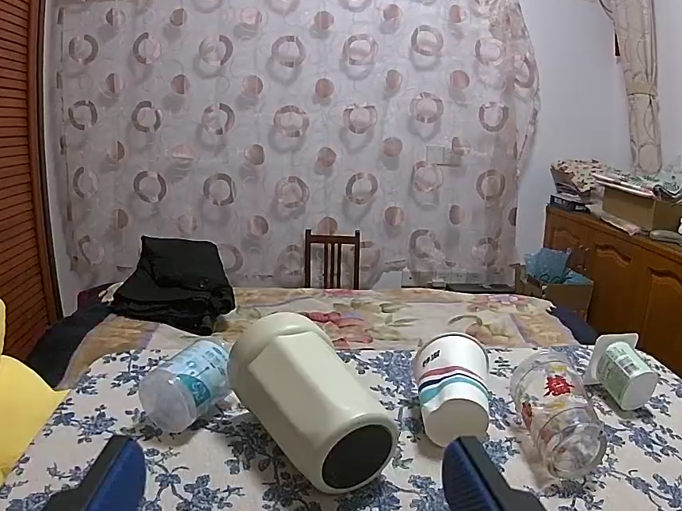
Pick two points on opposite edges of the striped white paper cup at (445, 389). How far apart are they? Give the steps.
Physical span ≈ 5.9 cm
Edges: (416, 394), (488, 383)
Apparent span = √((488 - 416)² + (394 - 383)²) = 73 px
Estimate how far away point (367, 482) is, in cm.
32.2
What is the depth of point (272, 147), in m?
2.082
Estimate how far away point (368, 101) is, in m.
2.016
